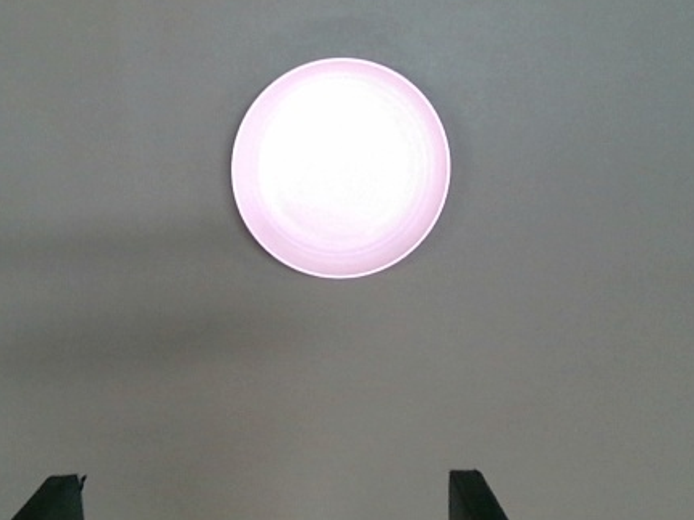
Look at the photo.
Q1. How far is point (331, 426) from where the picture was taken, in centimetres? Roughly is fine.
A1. 63 cm

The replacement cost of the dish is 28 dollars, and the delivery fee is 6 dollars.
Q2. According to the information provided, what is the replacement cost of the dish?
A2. The replacement cost of the dish is 28 dollars.

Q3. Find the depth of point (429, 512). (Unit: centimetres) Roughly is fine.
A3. 66 cm

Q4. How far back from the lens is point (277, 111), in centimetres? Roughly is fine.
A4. 55 cm

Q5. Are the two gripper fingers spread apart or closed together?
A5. The gripper fingers are spread apart.

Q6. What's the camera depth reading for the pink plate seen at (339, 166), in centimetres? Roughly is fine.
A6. 57 cm

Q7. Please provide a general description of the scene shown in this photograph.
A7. A round, pale pink object resembling a plate appears against a grey surface, with its centre brightly overexposed. Two dark gripper fingers are partly visible along the bottom edge of the photograph.

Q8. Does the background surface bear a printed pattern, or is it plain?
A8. The background surface is plain, with only soft, faint shadows across it.

